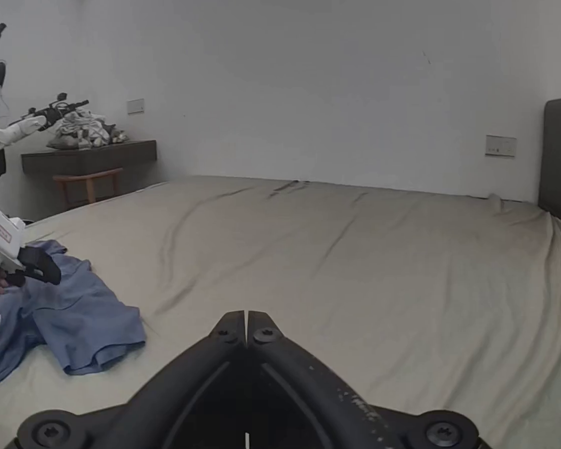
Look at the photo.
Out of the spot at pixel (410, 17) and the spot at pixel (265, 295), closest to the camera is the spot at pixel (265, 295).
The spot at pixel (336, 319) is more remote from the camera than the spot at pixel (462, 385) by 16 centimetres.
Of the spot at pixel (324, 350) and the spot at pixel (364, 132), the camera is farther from the spot at pixel (364, 132).
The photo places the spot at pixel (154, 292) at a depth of 50 centimetres.
